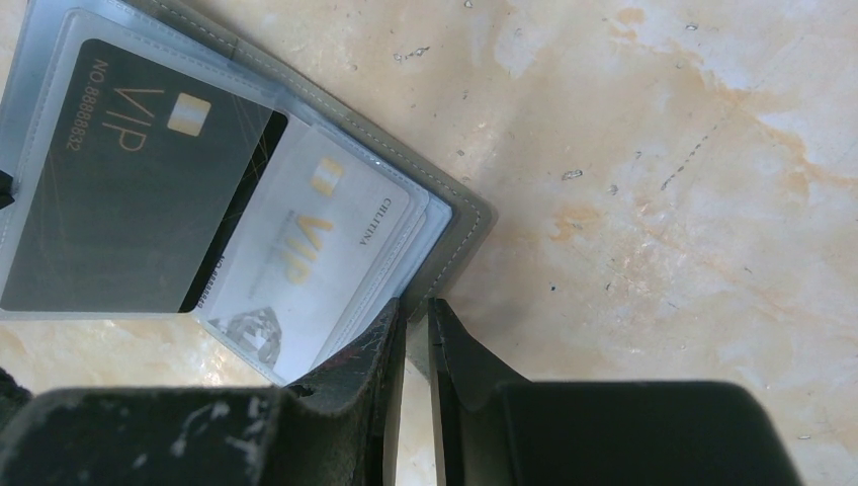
### To close the gap between the white VIP card at (314, 232) and the dark VIP card at (162, 142) by moving only the white VIP card at (314, 232), which way should the arm slide it in the image, right or left?
left

### If this photo were rotated 180 degrees, which would then sit nearer the bottom edge, the dark VIP card at (162, 142) or the white VIP card at (314, 232)?
the dark VIP card

### If a pan meant to centre the dark VIP card at (162, 142) went the wrong way, which edge of the view would the dark VIP card at (162, 142) drift toward, right or left?
left

